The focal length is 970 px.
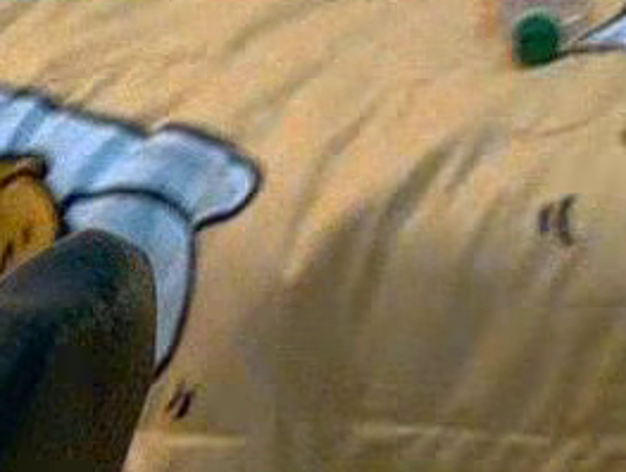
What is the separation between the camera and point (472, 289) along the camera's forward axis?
1.562ft

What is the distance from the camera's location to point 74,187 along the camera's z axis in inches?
19.82

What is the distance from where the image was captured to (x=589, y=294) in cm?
46.8

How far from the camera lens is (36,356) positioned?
0.242ft

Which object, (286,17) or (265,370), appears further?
(286,17)

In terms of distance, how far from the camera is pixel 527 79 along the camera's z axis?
536 millimetres

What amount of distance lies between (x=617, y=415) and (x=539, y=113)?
0.530ft

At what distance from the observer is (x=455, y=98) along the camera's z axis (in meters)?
0.52

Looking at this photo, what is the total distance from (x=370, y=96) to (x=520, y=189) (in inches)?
4.05

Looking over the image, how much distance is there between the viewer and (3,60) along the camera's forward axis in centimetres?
55.8

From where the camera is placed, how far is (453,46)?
573 mm

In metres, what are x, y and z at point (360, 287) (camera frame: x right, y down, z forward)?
(0.024, 0.025, 0.479)

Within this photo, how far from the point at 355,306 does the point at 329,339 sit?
0.069 feet

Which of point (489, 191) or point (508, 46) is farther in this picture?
point (508, 46)

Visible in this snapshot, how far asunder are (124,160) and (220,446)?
15.2 cm

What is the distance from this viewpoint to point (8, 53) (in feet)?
1.85

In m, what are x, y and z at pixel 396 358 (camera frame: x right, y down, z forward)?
(0.042, 0.061, 0.489)

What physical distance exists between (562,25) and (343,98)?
15.0cm

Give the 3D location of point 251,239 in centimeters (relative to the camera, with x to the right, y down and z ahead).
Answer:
(-3.0, 0.1, 48.1)

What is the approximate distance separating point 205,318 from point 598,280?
0.633 ft
